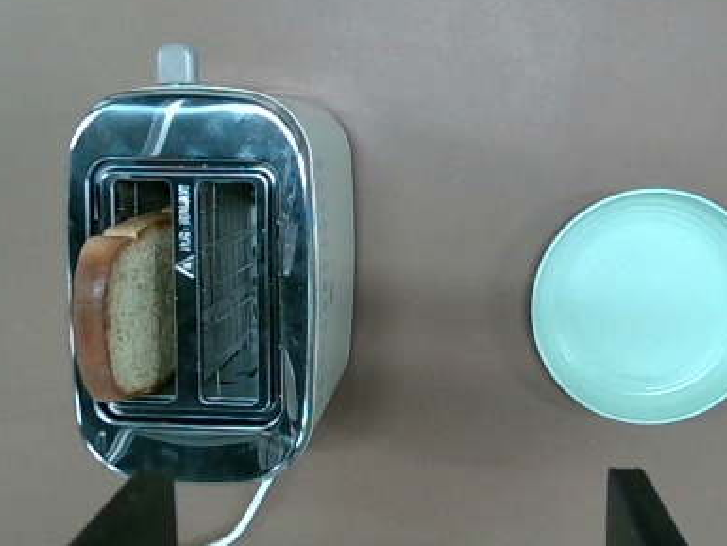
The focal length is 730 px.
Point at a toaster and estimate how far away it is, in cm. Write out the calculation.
Position in the image: (248, 169)
Endpoints: (211, 87), (211, 480)
Size in pixels = 480 - 87 = 393 px
True size ≈ 24.5 cm
Depth = focal length * true size / size in pixels = 730 * 24.5 / 393 = 45.5 cm
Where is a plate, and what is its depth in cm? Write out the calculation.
Position in the image: (650, 297)
Endpoints: (651, 189), (651, 424)
Size in pixels = 424 - 189 = 235 px
True size ≈ 19.8 cm
Depth = focal length * true size / size in pixels = 730 * 19.8 / 235 = 61.5 cm
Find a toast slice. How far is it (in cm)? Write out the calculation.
Position in the image: (125, 354)
Endpoints: (121, 222), (124, 398)
Size in pixels = sqrt((124 - 121)^2 + (398 - 222)^2) = 176 px
True size ≈ 10.3 cm
Depth = focal length * true size / size in pixels = 730 * 10.3 / 176 = 42.7 cm
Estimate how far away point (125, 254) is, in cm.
42.1
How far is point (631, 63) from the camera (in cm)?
60.3
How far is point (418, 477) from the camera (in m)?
0.65
